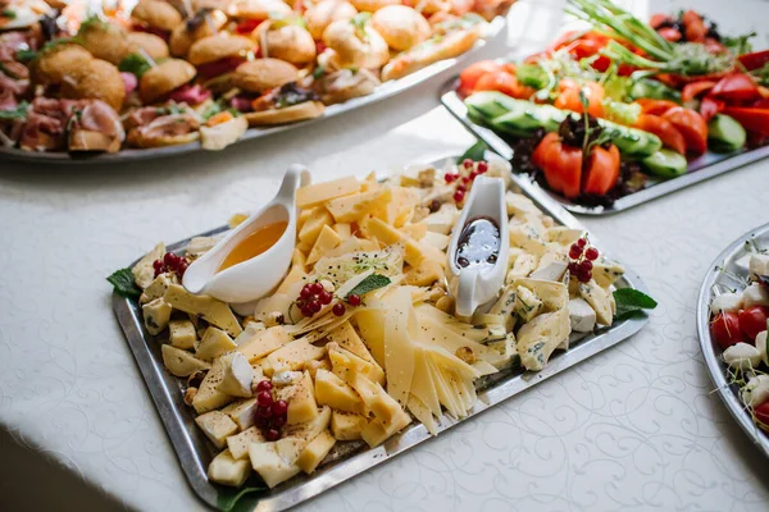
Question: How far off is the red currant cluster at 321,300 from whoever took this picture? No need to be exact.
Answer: 769 mm

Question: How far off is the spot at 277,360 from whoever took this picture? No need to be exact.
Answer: 753 mm

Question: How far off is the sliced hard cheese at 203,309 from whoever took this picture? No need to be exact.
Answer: 796 mm

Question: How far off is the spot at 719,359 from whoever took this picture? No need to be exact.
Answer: 789 mm

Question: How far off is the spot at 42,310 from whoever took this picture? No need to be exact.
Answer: 862 mm

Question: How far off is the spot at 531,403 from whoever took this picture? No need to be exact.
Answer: 776 mm

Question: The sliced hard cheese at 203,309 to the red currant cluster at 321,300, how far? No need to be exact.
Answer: 98 mm

